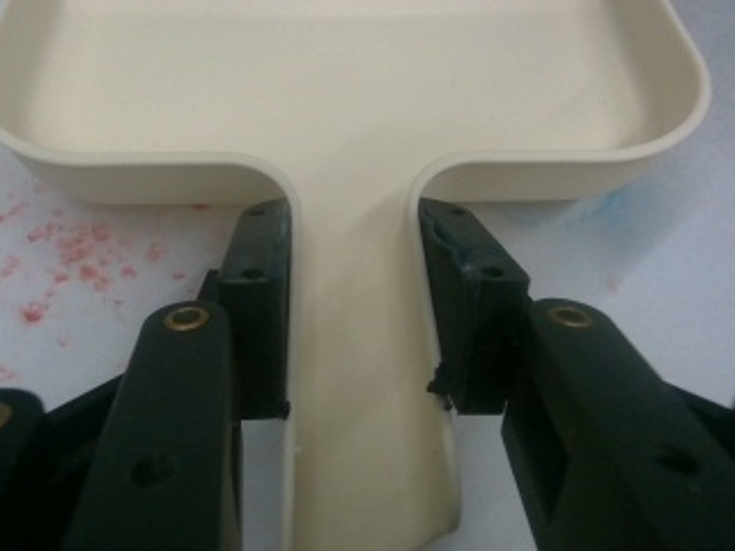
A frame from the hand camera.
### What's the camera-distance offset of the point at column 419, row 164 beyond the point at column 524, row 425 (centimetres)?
5 centimetres

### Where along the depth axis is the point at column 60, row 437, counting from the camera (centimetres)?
6 centimetres

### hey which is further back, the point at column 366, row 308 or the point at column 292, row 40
The point at column 292, row 40

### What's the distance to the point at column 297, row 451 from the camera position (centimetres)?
9 centimetres

